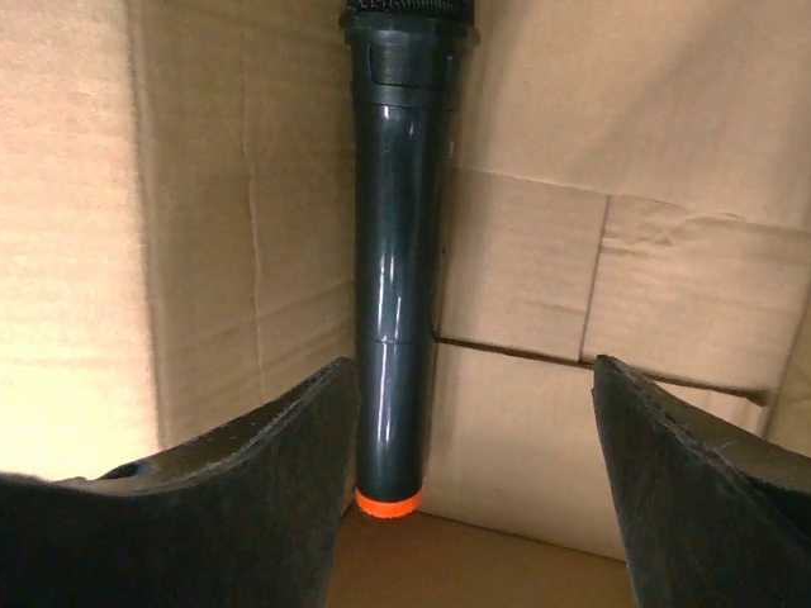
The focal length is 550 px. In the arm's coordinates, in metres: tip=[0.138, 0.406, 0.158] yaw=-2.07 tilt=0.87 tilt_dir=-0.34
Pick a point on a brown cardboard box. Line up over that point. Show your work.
Brown cardboard box: pixel (146, 129)
Where the gripper would land: (517, 336)
Error right in the image ≈ -0.081 m
Error up in the image ≈ 0.062 m
Image right, in the arm's axes = (cos(yaw), sin(yaw)) = (cos(-2.07), sin(-2.07)) = (-0.479, -0.878)
Image up, in the arm's axes = (-sin(yaw), cos(yaw)) = (0.878, -0.479)
Move = error right * image right + error up * image up = -0.081 * (-0.479, -0.878) + 0.062 * (0.878, -0.479) = (0.093, 0.041) m
Target = tip + move = (0.138, 0.406) + (0.093, 0.041) = (0.231, 0.447) m
Distance to move = sqrt(0.093^2 + 0.041^2) = 0.102 m
Lined up before moving (within 0.02 m)? 0.102 >= 0.02, so no
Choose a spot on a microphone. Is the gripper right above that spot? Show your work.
Microphone: pixel (411, 37)
Where the gripper would land: (517, 336)
Error right in the image ≈ -0.029 m
Error up in the image ≈ 0.108 m
Image right, in the arm's axes = (cos(yaw), sin(yaw)) = (cos(-2.07), sin(-2.07)) = (-0.479, -0.878)
Image up, in the arm's axes = (-sin(yaw), cos(yaw)) = (0.878, -0.479)
Move = error right * image right + error up * image up = -0.029 * (-0.479, -0.878) + 0.108 * (0.878, -0.479) = (0.109, -0.026) m
Target = tip + move = (0.138, 0.406) + (0.109, -0.026) = (0.247, 0.380) m
Distance to move = sqrt(0.109^2 + (-0.026)^2) = 0.112 m
Lined up (within 0.02 m)? 0.112 >= 0.02, so no
